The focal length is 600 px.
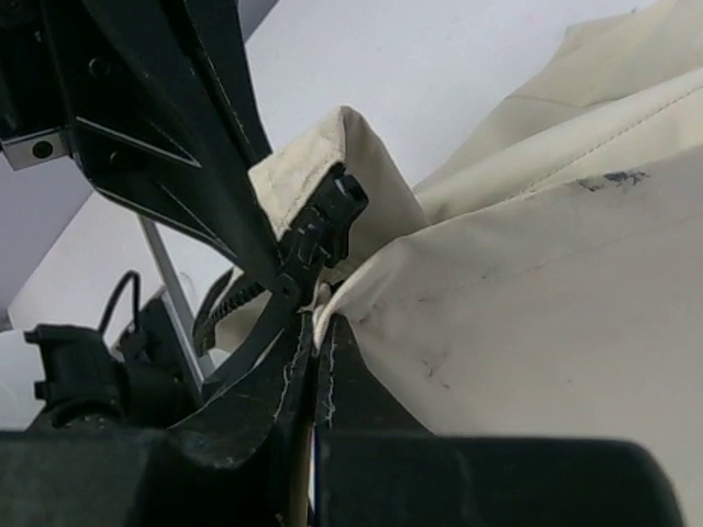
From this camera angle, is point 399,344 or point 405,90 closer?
point 399,344

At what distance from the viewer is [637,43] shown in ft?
1.113

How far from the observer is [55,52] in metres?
0.143

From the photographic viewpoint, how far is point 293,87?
20.97 inches

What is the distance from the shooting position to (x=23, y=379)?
0.425 m

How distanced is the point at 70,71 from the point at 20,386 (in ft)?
1.152

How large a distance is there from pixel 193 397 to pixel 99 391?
9.7 centimetres

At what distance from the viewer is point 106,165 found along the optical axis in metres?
0.160

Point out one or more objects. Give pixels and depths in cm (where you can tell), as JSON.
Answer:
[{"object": "jacket", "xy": [603, 317]}, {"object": "zipper teeth", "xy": [224, 302]}, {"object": "black zipper slider", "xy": [331, 218], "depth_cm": 12.8}]

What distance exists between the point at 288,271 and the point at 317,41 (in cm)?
43.4

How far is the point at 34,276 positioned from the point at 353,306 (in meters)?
0.770

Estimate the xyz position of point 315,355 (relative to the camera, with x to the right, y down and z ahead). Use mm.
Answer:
(-7, 18, 115)

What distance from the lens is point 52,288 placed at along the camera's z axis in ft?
2.426

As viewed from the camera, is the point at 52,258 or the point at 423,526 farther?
the point at 52,258

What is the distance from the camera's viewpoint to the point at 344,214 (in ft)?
0.413

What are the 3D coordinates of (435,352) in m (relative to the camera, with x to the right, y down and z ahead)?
(0.023, 0.025, 0.167)

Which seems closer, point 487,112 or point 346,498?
point 346,498

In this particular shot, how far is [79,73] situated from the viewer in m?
0.146
